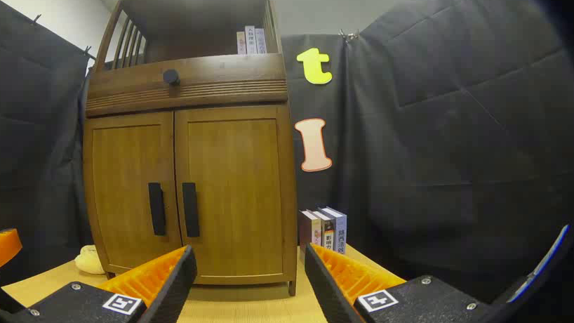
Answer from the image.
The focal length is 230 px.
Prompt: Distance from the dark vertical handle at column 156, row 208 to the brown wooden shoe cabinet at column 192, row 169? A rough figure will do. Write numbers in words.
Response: One hundred fifty-four millimetres.

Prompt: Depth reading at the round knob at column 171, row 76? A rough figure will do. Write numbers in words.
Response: Four hundred seventy-two millimetres.

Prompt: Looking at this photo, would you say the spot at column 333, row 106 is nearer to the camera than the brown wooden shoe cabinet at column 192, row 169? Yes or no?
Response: No.

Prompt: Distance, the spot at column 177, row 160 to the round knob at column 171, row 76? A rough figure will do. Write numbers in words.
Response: Two hundred forty-four millimetres.

